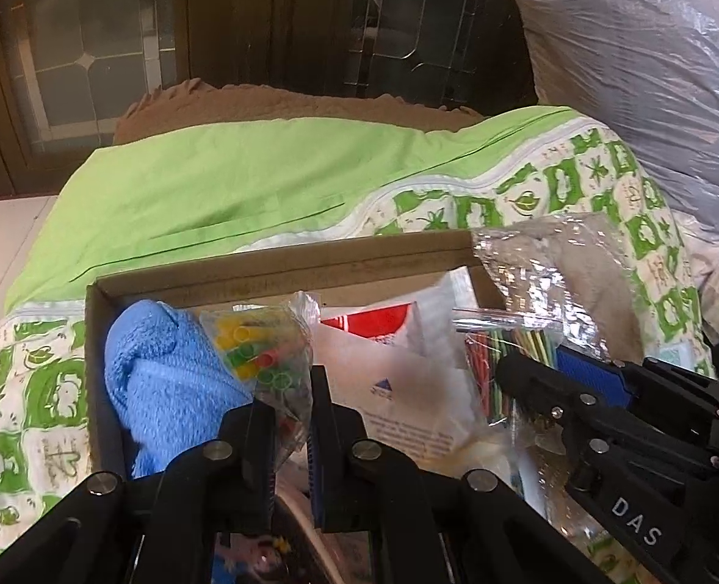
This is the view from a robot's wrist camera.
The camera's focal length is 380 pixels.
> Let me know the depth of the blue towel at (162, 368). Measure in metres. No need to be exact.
approx. 0.13 metres
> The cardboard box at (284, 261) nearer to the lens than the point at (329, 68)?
yes
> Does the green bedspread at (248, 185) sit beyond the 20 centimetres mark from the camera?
yes
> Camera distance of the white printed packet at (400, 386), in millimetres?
approx. 169 millimetres
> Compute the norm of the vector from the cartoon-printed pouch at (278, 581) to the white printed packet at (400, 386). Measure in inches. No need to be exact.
approx. 4 inches
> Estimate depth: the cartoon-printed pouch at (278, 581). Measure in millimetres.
approx. 108 millimetres
